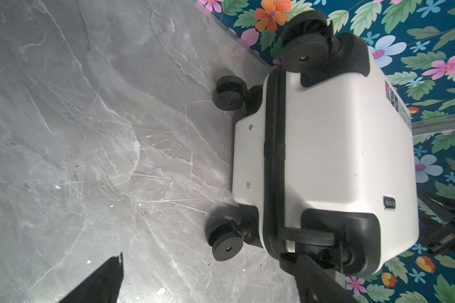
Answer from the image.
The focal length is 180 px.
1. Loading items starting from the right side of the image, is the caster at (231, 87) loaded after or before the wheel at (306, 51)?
after
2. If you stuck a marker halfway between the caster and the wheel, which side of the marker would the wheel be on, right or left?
right
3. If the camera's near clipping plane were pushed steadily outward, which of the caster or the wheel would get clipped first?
the wheel
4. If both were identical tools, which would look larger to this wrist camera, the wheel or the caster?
the wheel
